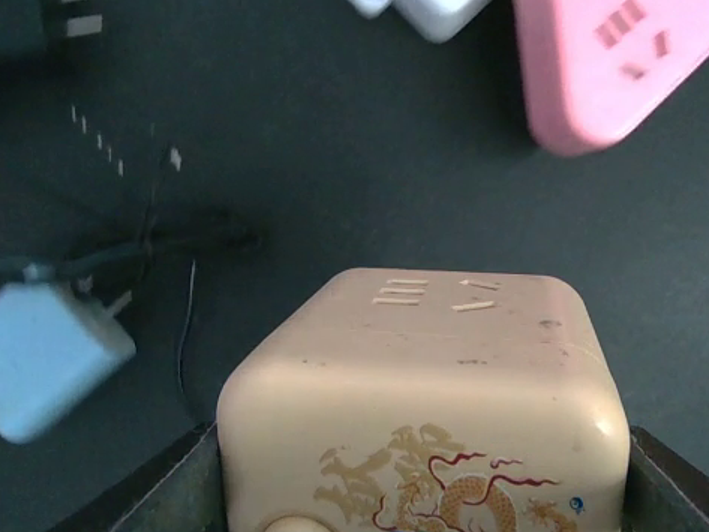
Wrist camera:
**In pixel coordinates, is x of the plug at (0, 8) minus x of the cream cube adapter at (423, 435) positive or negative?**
negative

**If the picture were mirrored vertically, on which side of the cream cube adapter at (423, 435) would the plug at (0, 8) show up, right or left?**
left

